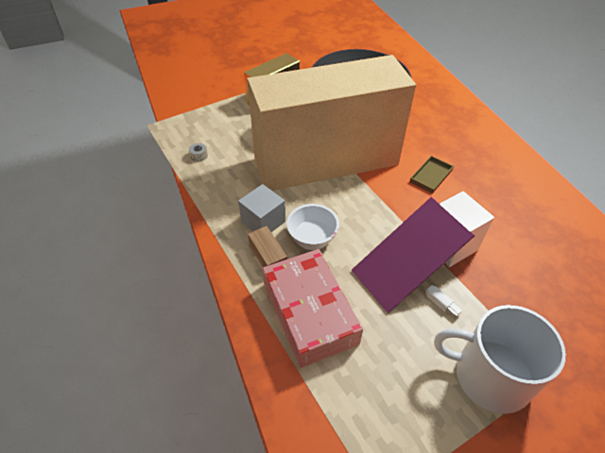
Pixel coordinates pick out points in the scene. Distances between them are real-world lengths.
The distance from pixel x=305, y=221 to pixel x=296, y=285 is 13.8 centimetres.
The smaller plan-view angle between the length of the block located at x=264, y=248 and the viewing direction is 30 deg.
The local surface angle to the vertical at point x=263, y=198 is 90 deg.
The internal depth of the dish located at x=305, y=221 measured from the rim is 2.3 centimetres.
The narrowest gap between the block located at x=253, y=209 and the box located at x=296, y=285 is 7.4 centimetres.
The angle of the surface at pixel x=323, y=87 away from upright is 90 deg.
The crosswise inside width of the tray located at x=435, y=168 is 3.9 centimetres.
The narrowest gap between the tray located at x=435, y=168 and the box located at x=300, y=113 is 3.4 centimetres.
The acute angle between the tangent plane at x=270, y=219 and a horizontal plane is 90 deg.
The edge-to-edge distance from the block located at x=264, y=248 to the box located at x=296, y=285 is 1.0 centimetres.
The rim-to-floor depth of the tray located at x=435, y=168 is 0.8 centimetres.
